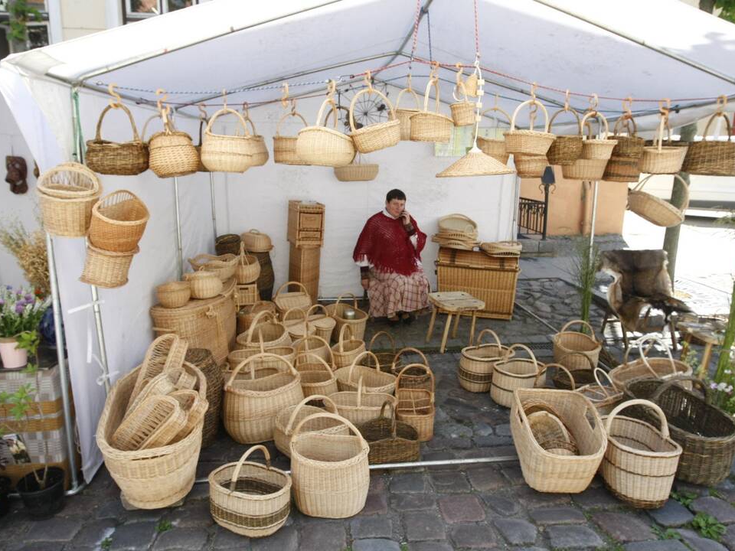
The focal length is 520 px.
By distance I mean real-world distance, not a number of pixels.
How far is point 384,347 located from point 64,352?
10.1 ft

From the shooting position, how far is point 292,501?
298cm

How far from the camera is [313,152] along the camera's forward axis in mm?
3032

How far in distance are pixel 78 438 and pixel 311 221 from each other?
11.9 feet

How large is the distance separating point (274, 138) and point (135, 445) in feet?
8.87

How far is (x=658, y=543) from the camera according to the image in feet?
8.74

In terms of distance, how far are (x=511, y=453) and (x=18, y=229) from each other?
139 inches

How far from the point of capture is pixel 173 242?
4837 millimetres

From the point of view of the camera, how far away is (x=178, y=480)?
2776 millimetres

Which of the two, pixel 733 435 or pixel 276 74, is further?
pixel 276 74

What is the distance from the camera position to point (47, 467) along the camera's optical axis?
10.0 feet

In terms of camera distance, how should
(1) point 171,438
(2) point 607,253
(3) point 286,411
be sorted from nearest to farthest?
(1) point 171,438, (3) point 286,411, (2) point 607,253

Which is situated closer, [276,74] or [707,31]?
[707,31]

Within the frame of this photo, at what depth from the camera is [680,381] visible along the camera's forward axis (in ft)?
11.9

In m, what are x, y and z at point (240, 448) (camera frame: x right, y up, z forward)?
(-0.87, -1.18, 3.56)

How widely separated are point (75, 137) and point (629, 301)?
197 inches

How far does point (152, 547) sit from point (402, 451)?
4.89 feet

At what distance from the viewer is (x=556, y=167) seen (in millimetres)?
13047

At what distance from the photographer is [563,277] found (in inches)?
333

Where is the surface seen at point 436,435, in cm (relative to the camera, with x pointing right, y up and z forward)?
(51, -117, 376)

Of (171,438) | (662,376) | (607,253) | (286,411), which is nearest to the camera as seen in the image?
(171,438)

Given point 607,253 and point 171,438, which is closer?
point 171,438

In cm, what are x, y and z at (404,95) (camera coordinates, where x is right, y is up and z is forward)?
(47, 226, 647)
